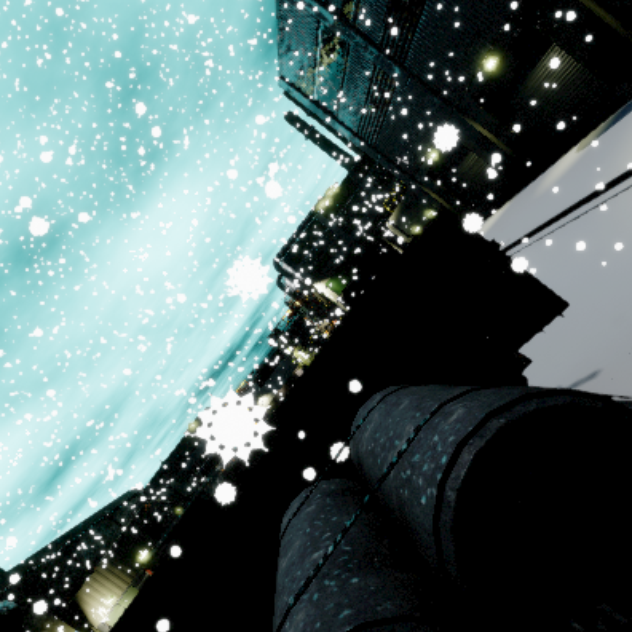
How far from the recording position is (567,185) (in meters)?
17.2

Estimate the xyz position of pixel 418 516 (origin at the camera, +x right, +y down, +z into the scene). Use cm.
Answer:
(36, 70, 171)

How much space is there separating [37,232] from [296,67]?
29640 mm

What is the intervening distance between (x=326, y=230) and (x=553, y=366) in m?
67.8

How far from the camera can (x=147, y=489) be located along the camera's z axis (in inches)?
2736

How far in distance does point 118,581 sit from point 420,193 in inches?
1263

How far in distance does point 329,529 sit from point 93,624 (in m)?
38.8

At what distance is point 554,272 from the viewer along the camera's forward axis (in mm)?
12995

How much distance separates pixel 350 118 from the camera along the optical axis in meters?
31.2

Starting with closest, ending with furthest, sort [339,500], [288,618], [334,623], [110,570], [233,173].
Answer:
[334,623] → [288,618] → [339,500] → [233,173] → [110,570]

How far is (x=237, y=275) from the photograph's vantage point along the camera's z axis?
6.70 feet

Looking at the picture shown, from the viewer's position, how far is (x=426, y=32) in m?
21.5

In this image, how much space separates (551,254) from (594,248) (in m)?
2.75

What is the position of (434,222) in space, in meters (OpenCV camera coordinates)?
(1.42, -1.08, 6.14)

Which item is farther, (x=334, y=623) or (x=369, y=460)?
(x=369, y=460)

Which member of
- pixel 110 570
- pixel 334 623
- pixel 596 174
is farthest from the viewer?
pixel 110 570

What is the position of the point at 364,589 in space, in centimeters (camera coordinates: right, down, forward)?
(18, 98, 173)

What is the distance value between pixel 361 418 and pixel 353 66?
26609mm

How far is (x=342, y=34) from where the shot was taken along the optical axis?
24.9 metres

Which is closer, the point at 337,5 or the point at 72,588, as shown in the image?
the point at 337,5

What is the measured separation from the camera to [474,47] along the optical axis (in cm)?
2045

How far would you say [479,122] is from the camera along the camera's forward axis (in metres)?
23.7

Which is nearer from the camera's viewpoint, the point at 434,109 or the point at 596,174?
the point at 596,174
